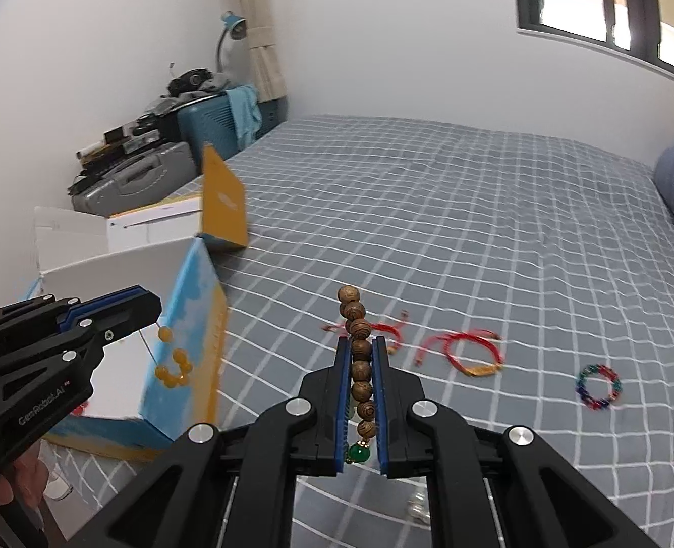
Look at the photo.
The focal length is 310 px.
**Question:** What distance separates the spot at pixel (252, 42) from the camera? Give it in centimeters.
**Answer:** About 99.3 centimeters from the camera.

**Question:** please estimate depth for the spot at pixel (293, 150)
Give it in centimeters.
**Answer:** Roughly 102.4 centimeters.

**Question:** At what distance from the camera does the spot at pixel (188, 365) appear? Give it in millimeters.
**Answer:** 265 millimeters.

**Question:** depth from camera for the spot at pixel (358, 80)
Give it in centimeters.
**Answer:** The spot at pixel (358, 80) sits about 105.8 centimeters away.

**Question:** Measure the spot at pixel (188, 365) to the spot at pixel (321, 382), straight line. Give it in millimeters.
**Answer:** The distance is about 229 millimeters.

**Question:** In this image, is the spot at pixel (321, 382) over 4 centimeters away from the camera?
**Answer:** Yes.

